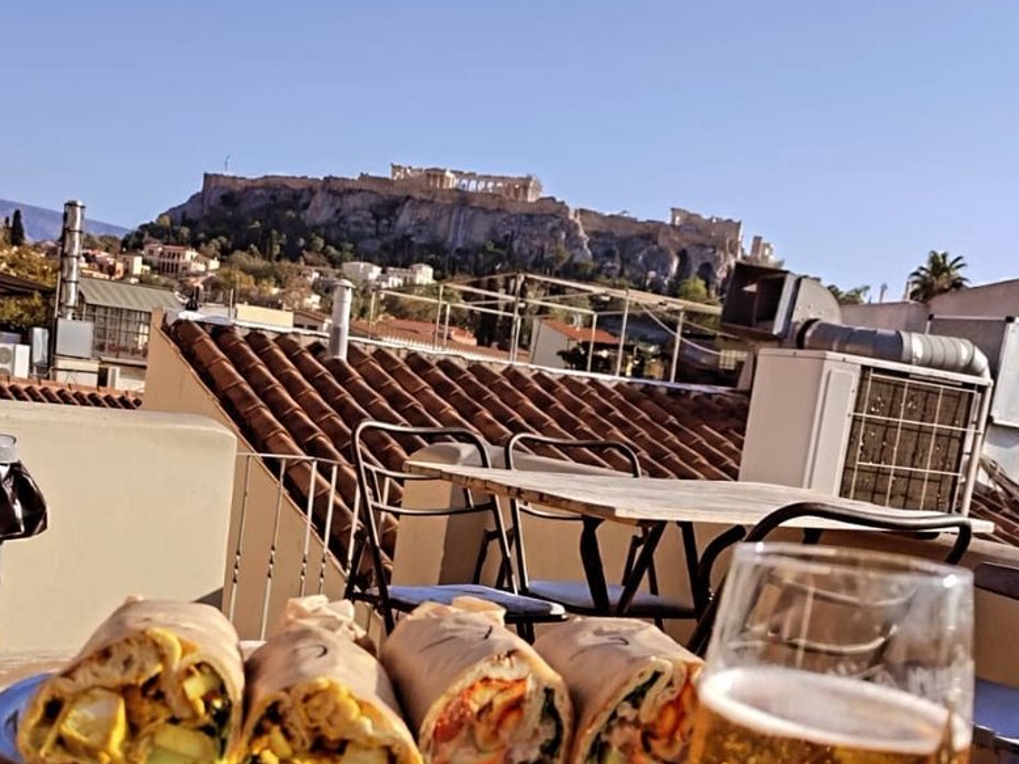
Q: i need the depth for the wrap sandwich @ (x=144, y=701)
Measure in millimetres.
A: From where the picture was taken, the wrap sandwich @ (x=144, y=701) is about 672 millimetres away.
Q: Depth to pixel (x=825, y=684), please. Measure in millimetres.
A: From where the picture was taken, pixel (x=825, y=684) is about 562 millimetres away.
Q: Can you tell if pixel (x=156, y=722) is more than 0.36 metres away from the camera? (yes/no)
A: Yes.
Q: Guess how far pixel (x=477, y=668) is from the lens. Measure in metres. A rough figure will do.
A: The camera is separated from pixel (x=477, y=668) by 0.70 metres.
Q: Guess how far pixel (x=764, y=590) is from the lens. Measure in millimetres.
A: The camera is separated from pixel (x=764, y=590) by 567 millimetres.
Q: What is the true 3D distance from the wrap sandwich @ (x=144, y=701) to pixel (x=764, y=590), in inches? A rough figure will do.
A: The 3D distance between the wrap sandwich @ (x=144, y=701) and pixel (x=764, y=590) comes to 9 inches.
